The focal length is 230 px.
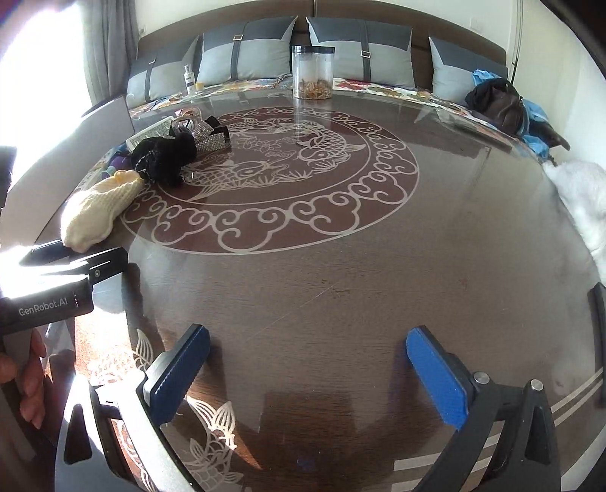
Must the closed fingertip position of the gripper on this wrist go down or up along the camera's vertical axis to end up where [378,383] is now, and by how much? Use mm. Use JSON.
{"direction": "down", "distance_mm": 24}

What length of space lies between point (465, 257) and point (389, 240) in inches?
2.51

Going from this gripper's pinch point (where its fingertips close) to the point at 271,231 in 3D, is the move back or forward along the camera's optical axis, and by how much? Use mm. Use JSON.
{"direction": "forward", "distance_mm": 29}

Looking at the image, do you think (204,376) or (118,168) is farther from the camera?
(118,168)

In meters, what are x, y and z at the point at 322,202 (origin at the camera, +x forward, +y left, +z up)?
(0.178, -0.012, 0.045)

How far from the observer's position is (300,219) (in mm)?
166

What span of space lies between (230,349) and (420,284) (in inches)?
4.59

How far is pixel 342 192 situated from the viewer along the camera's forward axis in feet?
0.609

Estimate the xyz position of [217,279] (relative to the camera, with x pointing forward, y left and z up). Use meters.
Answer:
(0.135, 0.055, -0.012)

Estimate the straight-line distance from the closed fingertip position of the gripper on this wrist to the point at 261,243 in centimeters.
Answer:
6.1

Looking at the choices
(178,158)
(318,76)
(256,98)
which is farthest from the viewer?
(256,98)

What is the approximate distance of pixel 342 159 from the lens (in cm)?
22.1

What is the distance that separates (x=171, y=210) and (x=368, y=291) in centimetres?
17.2

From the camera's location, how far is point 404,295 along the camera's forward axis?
0.422 feet

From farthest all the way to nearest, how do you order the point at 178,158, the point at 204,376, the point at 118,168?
1. the point at 118,168
2. the point at 178,158
3. the point at 204,376

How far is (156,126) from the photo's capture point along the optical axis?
252 millimetres

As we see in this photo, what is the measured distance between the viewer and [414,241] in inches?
6.06

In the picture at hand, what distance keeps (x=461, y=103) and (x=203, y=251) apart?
4.685ft

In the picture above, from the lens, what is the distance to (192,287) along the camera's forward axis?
0.131 metres

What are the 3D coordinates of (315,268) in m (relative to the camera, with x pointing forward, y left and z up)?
(0.140, -0.005, -0.005)

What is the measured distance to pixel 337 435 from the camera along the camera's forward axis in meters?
0.084

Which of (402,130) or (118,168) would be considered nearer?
(118,168)

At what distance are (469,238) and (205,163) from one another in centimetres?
26.8

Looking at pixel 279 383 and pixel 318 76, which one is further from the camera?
pixel 318 76

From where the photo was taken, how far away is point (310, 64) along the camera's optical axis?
0.333 meters

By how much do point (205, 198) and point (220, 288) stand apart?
9.4 cm

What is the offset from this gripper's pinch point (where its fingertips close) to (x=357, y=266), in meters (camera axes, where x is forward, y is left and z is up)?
(0.012, -0.030, 0.033)
